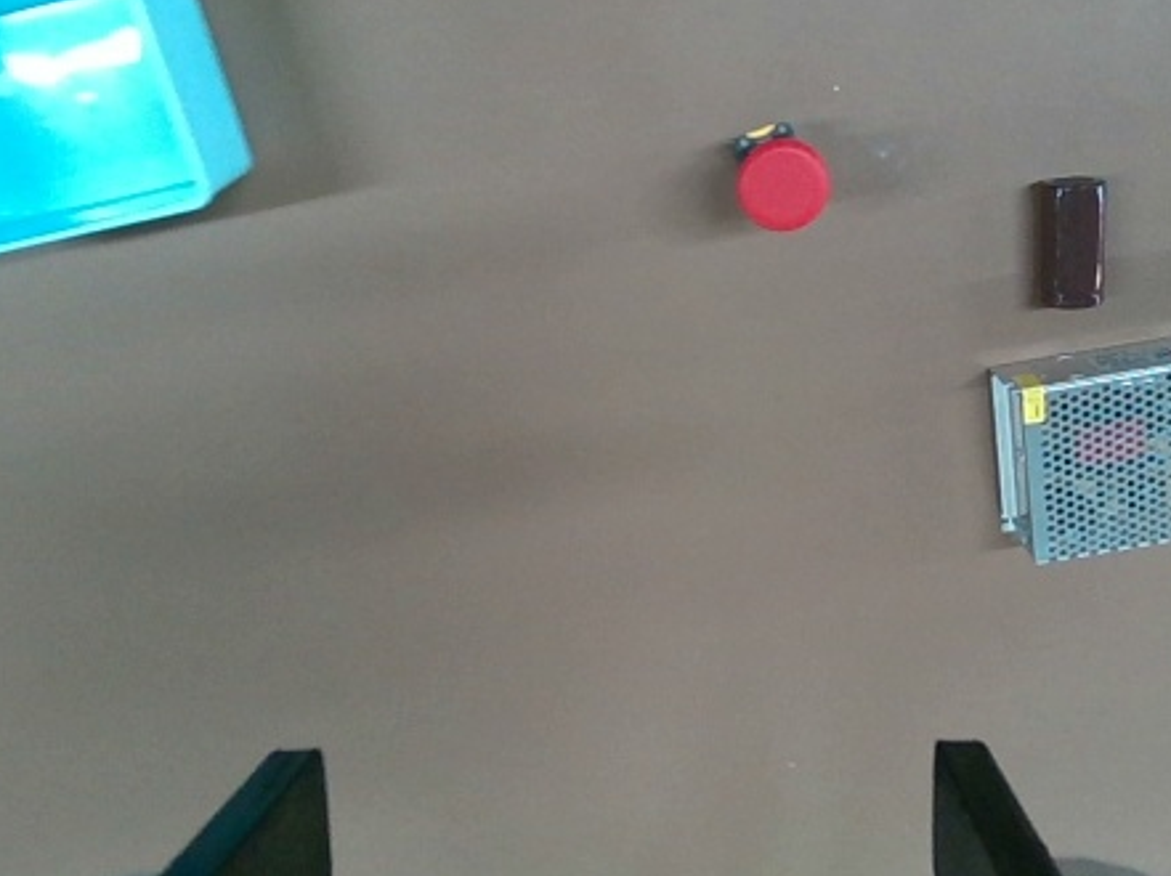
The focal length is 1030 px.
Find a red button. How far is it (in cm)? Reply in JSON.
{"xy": [781, 184], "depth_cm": 43.9}
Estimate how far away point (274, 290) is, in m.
0.520
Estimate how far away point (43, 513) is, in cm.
55.8
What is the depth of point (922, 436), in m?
0.555
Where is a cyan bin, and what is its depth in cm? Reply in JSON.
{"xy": [30, 102], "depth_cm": 48.6}
